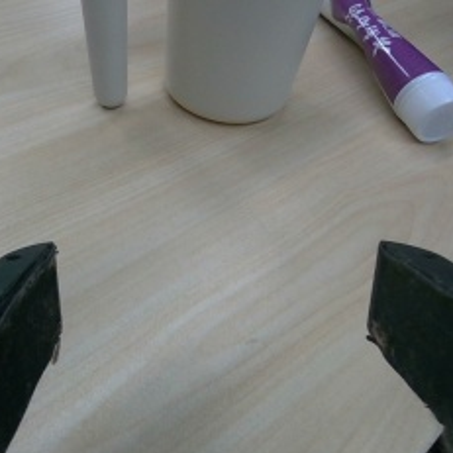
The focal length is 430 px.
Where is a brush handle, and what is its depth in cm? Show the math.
Pixel: (106, 50)
Edge pixels: (89, 54), (126, 54)
Size in pixels = 126 − 89 = 37 px
Physical size ≈ 1.7 cm
Distance from the camera = focal length × physical size ÷ size in pixels = 430 × 1.7 ÷ 37 = 19.8 cm
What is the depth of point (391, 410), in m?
0.136
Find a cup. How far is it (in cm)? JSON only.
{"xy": [242, 53], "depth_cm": 19.1}
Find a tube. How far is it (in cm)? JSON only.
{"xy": [399, 59], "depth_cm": 23.0}
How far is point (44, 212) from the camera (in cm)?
17.4
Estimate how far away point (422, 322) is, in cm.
7.9
